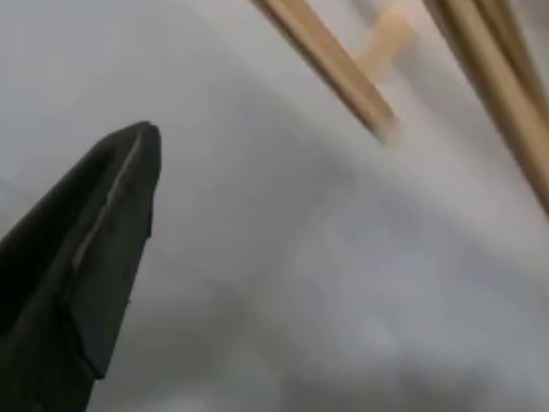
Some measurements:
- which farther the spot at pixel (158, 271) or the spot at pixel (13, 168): the spot at pixel (158, 271)
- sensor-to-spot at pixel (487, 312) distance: 744 millimetres
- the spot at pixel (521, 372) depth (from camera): 701 millimetres
